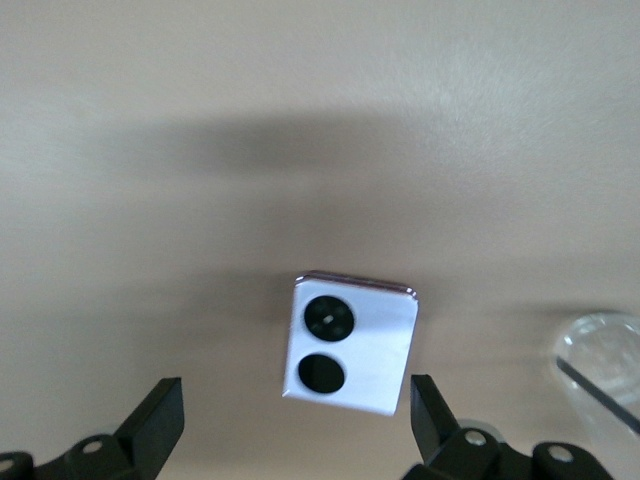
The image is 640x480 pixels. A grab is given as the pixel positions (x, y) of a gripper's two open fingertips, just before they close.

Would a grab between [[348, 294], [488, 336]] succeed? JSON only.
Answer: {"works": false, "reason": "finger_hits_object"}

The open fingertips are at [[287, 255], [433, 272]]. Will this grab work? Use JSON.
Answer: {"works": false, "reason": "misses"}

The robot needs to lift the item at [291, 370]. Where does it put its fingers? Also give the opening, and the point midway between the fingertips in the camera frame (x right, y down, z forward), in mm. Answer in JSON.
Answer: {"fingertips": [[279, 330], [418, 353]], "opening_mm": 90, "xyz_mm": [17, 64, 248]}

